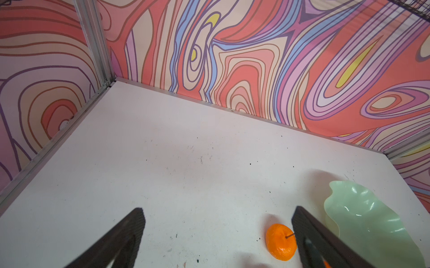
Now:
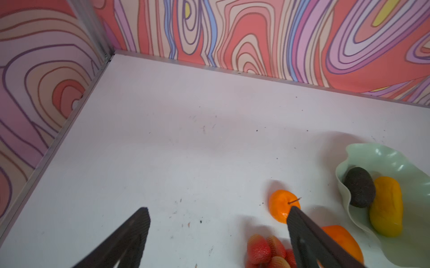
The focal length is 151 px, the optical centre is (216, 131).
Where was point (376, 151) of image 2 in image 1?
[352, 188]
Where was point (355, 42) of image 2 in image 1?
[324, 97]
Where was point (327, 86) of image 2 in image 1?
[305, 129]
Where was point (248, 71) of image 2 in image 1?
[239, 110]
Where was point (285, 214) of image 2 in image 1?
[283, 249]
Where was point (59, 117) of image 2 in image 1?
[43, 137]
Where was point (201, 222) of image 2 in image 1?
[198, 261]
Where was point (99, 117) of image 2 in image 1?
[92, 140]
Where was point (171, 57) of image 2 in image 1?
[171, 90]
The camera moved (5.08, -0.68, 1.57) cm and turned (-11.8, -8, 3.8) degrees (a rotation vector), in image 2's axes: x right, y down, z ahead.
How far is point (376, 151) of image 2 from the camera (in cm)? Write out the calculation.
Match in image 1: (352, 188)
Lens distortion: small
With the camera's turn undone = (352, 188) rotated by (11.8, 8, -3.8) degrees = (390, 150)
Parallax in x = 390 - 376 = 14 px
Pixels from centre = 390 - 216 = 174 px
Depth = (focal length · move right - pixels from centre · move ahead) / parallax = (151 · 5.08 - 174 · 1.57) / 14 = (767.08 - 273.18) / 14 = 493.9 / 14 = 35.3 cm
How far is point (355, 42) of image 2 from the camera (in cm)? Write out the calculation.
Match in image 1: (324, 97)
Lens distortion: small, but non-square pixels can throw off triangulation
Depth ≈ 42.1 cm
